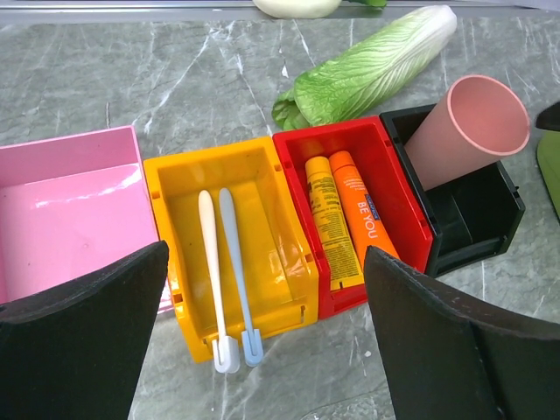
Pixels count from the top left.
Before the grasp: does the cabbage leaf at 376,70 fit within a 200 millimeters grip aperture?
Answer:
yes
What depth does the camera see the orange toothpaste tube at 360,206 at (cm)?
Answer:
approximately 36.5 centimeters
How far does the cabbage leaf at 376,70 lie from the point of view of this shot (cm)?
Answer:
approximately 38.4 centimeters
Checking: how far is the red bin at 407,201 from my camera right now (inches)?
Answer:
approximately 13.3 inches
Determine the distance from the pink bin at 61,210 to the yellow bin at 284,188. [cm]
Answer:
approximately 22.8 centimeters
